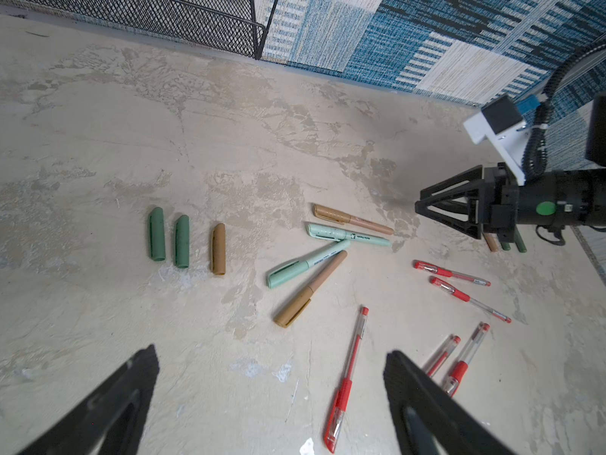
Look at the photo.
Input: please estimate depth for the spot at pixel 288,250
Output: 33.9 centimeters
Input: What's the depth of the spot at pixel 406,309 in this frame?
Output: 38.6 centimeters
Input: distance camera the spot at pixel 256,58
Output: 33.3 centimeters
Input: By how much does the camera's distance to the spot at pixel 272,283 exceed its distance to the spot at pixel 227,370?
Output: 4.2 centimeters
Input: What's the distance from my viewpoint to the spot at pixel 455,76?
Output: 65.1 centimeters
